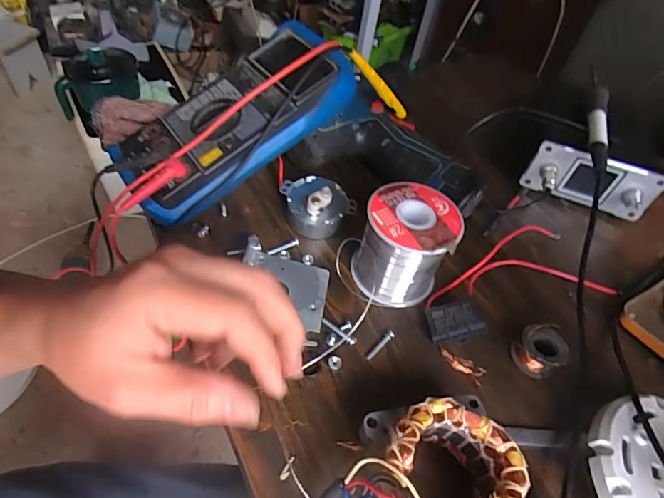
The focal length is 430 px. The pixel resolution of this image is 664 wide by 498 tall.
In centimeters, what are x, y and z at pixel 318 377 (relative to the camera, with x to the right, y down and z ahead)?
(-1.0, 8.3, 28.2)

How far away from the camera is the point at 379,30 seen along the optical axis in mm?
1254

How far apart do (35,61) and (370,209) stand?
188.0 cm

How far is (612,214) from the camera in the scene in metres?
0.420

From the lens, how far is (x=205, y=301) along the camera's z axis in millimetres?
193

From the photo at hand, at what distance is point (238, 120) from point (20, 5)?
2.140m

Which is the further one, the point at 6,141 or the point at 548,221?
the point at 6,141

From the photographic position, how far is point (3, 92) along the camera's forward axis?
5.243 feet

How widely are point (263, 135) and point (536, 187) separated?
264 millimetres

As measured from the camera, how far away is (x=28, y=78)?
163.5 cm

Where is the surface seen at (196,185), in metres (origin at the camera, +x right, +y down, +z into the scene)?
(-0.101, -0.047, 0.313)

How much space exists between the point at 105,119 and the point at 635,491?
45.4cm

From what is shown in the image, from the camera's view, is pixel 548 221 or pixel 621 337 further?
pixel 548 221

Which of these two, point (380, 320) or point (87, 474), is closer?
point (380, 320)

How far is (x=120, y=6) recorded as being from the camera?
5.814 feet

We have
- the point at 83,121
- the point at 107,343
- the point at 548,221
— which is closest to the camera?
the point at 107,343

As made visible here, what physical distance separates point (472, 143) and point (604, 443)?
0.940 ft

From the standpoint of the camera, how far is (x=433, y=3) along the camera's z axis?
1.207 meters

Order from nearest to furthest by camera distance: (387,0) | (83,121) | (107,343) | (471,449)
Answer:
(107,343), (471,449), (83,121), (387,0)

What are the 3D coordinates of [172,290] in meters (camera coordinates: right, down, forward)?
(-0.071, 0.018, 0.188)

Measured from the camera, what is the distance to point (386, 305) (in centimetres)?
32.5

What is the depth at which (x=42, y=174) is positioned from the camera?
1.334 meters

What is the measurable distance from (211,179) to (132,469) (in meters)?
0.295
